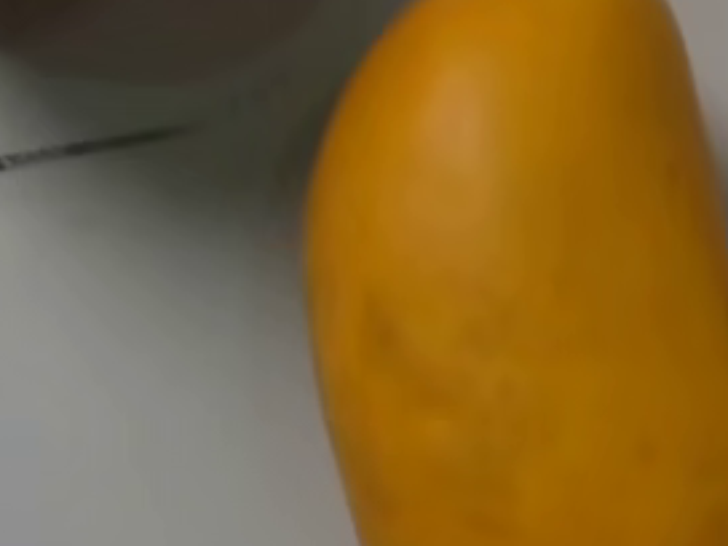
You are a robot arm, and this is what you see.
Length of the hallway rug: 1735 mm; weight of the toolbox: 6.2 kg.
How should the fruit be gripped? Gently, to avoid bruising it
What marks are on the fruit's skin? It has a few faint, darker spots and blotches.
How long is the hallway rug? The hallway rug is 1735 mm long.
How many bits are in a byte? Eight bits
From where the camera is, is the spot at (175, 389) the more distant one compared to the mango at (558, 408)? Yes
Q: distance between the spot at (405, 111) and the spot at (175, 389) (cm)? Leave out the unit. 7.1
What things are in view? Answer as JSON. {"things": ["yellow-orange fruit", "pale surface", "thin dark line", "dark brownish shape"]}
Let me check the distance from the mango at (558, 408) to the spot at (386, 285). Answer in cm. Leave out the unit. 2.8
